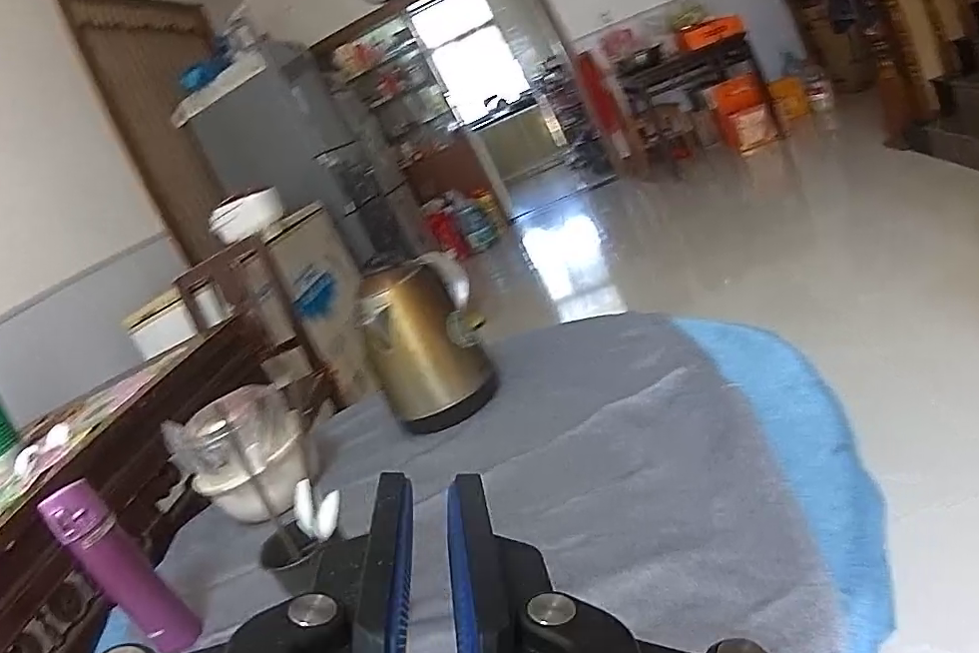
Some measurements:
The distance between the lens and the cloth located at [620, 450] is 57 centimeters.
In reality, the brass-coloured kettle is 15 centimeters wide.
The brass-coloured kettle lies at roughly 78 centimeters from the camera.
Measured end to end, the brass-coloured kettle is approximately 22 centimeters.
